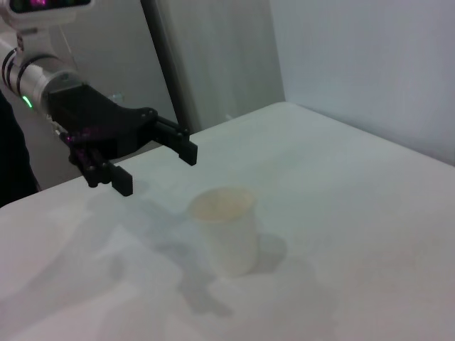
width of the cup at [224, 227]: 6.0 cm
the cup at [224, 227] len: 10.3 cm
